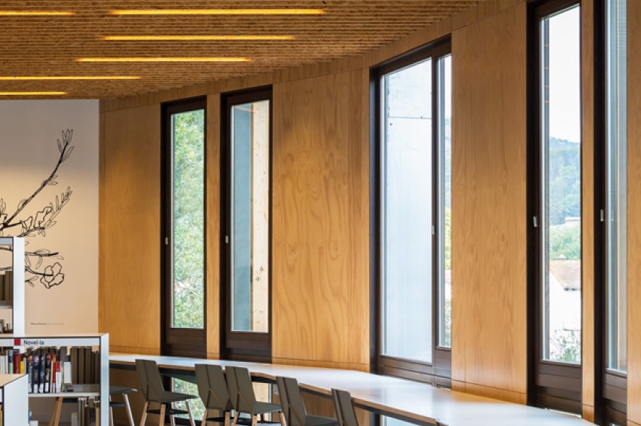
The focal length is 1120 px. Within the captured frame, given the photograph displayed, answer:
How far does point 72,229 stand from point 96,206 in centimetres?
36

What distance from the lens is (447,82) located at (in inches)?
347

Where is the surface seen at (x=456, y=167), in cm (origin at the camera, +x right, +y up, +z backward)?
(101, 34, -835)

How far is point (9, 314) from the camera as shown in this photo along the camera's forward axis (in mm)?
9667

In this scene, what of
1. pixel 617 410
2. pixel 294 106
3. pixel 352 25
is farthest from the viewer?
pixel 294 106

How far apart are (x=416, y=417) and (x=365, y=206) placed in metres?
3.35

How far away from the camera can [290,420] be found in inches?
345

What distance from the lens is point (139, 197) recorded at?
40.3ft

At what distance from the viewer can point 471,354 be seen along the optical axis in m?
8.04

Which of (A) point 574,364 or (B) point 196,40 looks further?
(B) point 196,40

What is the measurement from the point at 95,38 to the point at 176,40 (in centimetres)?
64

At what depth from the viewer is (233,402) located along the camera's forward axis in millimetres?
9549

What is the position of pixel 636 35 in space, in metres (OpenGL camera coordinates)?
(1.64, 0.92, -5.76)

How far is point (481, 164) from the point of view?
796 centimetres

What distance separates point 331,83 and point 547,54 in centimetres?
330

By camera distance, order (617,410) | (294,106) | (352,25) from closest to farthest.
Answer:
1. (617,410)
2. (352,25)
3. (294,106)

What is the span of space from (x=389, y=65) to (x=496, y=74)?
2.05 metres

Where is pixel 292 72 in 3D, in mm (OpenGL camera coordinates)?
(-258, 1324, -10731)

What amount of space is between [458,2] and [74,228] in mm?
6009

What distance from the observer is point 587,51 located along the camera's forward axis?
21.8 ft

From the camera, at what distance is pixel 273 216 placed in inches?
427

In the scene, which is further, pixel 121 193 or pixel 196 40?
pixel 121 193

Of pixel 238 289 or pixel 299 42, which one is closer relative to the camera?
pixel 299 42
